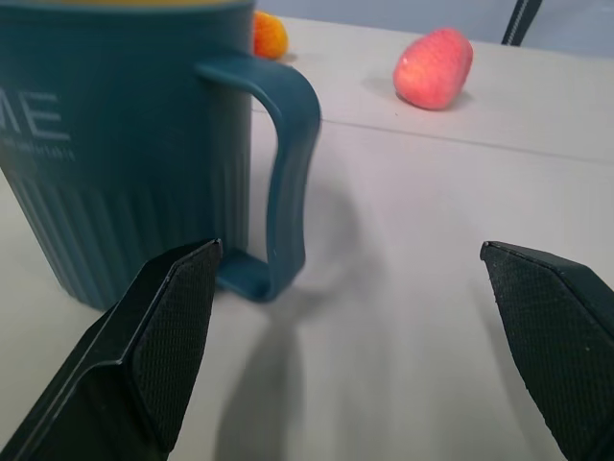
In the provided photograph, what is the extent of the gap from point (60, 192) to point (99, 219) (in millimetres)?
11

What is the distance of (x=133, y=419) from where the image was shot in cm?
6.0

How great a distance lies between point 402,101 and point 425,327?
0.227m

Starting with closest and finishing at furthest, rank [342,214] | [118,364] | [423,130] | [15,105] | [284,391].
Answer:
[118,364], [15,105], [284,391], [342,214], [423,130]

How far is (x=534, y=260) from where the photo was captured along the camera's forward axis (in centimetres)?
7.8

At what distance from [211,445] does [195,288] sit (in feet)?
0.151

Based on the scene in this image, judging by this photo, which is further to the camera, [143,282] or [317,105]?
[317,105]

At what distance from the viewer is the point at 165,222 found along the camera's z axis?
10.3 cm

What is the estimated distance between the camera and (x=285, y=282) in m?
0.116

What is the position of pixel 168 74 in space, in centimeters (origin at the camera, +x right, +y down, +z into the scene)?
(-2.8, -3.3, 8.0)

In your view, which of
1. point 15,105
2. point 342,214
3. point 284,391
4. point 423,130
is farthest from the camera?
point 423,130

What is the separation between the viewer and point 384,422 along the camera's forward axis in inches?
4.16

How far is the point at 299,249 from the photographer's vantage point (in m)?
0.119

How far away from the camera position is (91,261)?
0.109 metres

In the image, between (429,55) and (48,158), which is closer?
(48,158)

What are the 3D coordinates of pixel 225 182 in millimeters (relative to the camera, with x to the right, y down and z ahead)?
(-22, -14, 109)

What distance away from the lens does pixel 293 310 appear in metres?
0.132

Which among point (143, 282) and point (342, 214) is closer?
point (143, 282)

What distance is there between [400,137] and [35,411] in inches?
9.64

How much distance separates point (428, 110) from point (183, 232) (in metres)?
0.251

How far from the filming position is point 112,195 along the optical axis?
9.3 centimetres

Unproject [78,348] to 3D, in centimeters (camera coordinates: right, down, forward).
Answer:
(-3.5, 1.8, 5.8)

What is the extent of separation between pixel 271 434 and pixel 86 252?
72 mm
